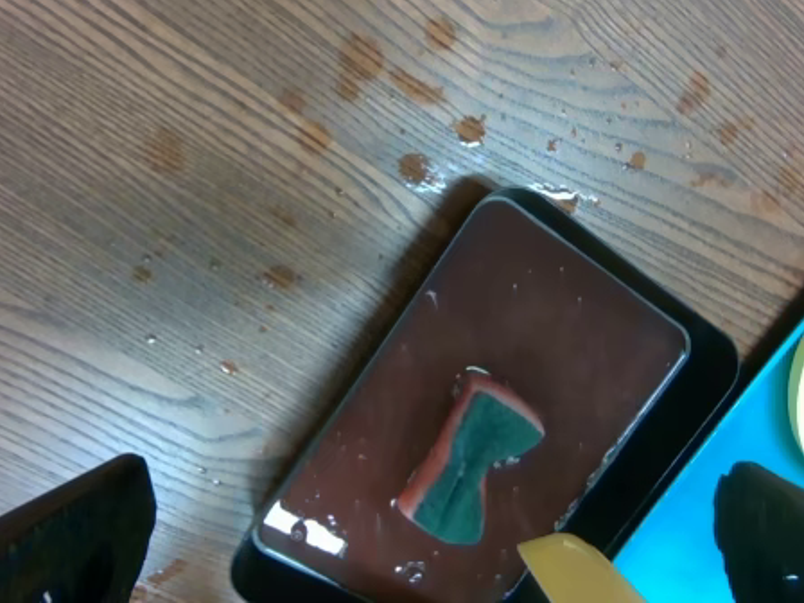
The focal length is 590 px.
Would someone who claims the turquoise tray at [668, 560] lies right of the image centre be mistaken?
no
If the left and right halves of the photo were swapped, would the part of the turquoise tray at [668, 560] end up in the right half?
no
